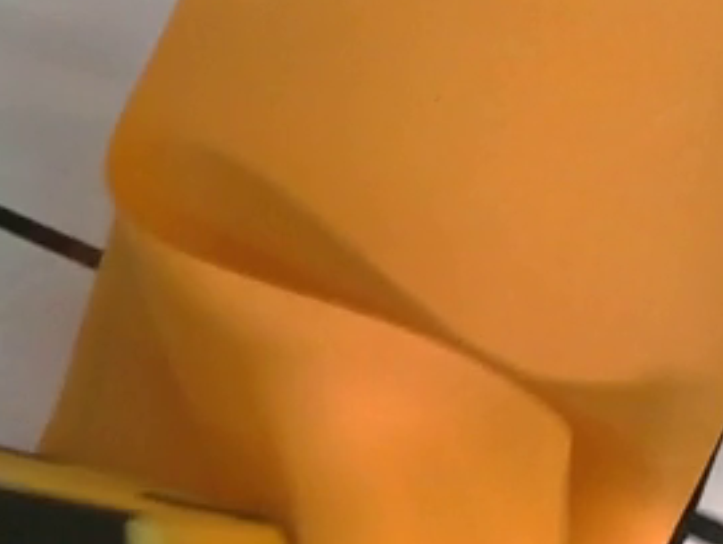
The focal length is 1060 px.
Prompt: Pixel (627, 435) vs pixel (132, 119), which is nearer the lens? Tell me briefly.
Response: Comparing how far pixel (627, 435) and pixel (132, 119) are from the camera, the nearer is pixel (627, 435).

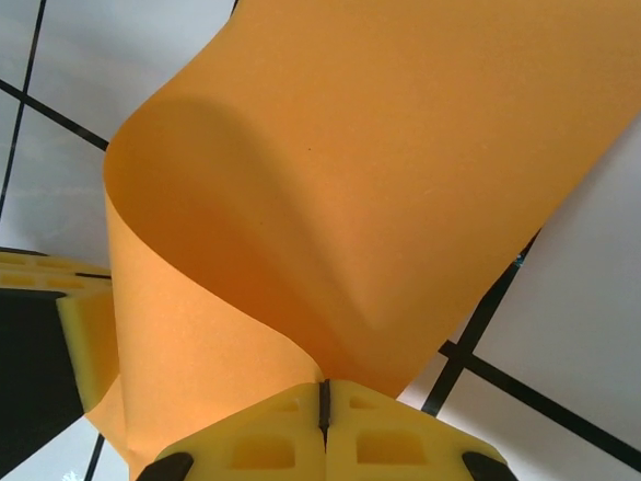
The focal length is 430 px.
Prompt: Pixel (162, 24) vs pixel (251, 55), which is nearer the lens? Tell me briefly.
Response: Comparing how far pixel (162, 24) and pixel (251, 55) are from the camera, the nearer is pixel (251, 55).

